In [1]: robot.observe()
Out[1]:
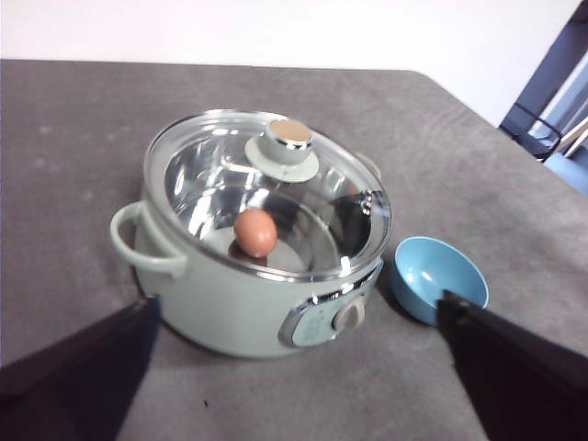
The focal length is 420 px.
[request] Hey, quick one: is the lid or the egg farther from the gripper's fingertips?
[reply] The lid.
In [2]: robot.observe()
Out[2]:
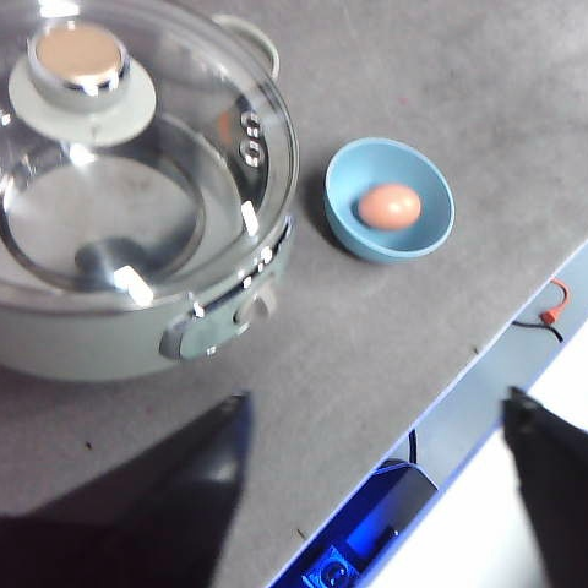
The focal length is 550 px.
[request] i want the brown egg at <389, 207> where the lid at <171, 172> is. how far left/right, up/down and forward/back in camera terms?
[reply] 6.8 in to the left; 0.8 in up; 1.6 in back.
